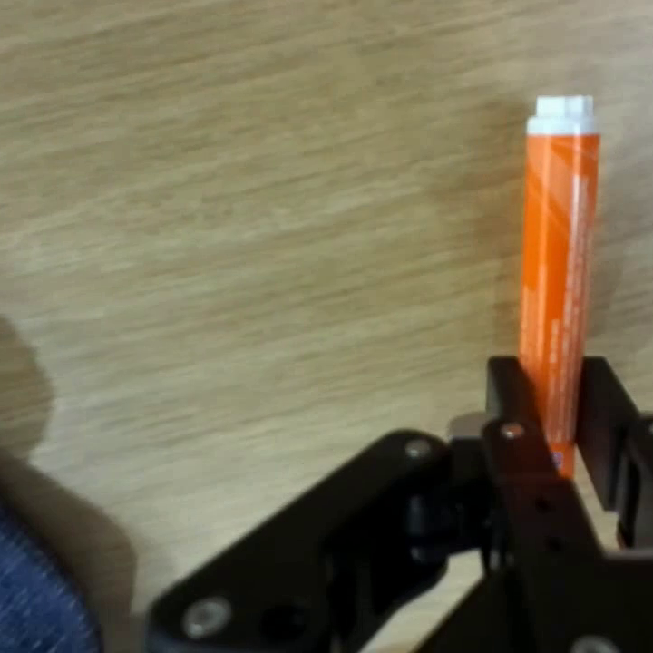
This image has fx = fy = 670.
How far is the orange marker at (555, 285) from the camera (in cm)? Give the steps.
Real span ≈ 1.5 cm
Opposite edges: (521, 284), (588, 287)
Span in the image = √((588 − 521)² + (287 − 284)²) = 67 px
Distance = focal length × real span / span in the image = 670 × 1.5 / 67 = 15.0 cm
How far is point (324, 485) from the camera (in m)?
0.110
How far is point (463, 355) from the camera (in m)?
0.186
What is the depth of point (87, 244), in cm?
16.6
